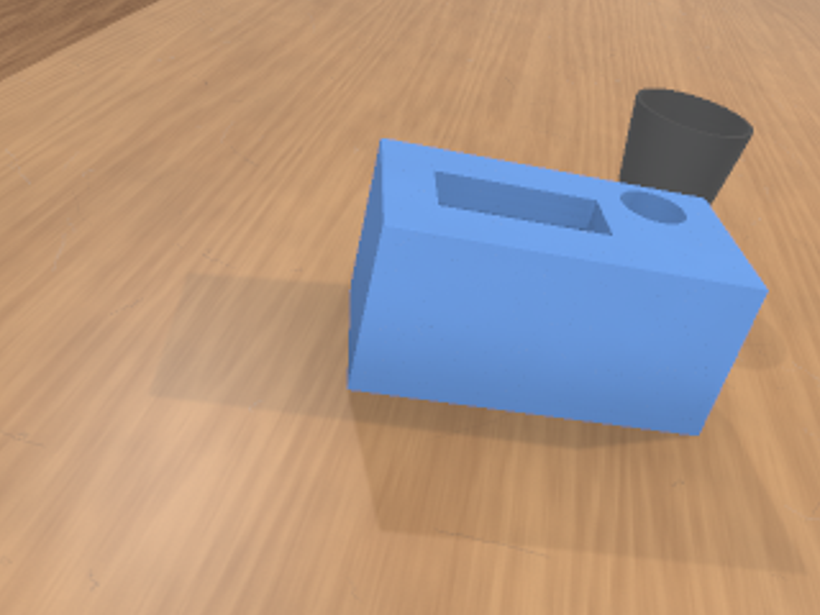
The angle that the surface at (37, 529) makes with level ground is 0°.
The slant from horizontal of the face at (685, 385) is 90°.
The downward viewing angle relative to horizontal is 32°.
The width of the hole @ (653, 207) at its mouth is 0.026m.
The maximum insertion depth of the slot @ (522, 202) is 0.012m.
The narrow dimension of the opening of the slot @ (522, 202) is 0.028m.
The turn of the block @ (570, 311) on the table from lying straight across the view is 2°.
